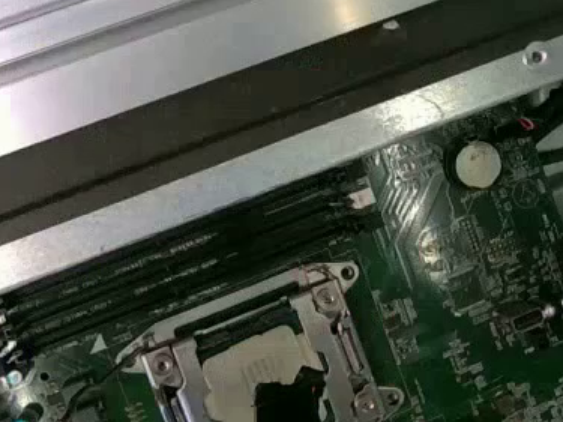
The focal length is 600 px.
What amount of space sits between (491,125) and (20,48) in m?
0.195

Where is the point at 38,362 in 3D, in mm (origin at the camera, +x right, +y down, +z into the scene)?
(-95, 59, 230)

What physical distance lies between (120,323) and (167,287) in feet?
0.076

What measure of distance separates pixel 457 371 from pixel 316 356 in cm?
6.4

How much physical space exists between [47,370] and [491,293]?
18.6cm

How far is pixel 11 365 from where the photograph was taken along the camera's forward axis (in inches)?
8.69

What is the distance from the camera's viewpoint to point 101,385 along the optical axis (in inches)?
9.28

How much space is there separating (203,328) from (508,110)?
0.518 ft

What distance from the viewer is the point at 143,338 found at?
0.777ft

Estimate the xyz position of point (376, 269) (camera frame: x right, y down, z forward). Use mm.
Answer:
(39, 24, 253)

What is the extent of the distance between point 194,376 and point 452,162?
0.138 meters

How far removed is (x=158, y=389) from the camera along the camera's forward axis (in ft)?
0.779

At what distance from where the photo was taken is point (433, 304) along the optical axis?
0.259 metres

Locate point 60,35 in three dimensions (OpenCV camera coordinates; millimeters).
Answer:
(-85, -68, 221)

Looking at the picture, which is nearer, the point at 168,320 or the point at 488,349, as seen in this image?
the point at 168,320

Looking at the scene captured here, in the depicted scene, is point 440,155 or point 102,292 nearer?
point 102,292

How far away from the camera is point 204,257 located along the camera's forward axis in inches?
9.39

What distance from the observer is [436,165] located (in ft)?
0.838

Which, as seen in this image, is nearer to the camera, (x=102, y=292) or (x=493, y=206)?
(x=102, y=292)

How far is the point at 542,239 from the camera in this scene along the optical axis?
0.265m

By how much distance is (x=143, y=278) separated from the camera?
23.5 centimetres
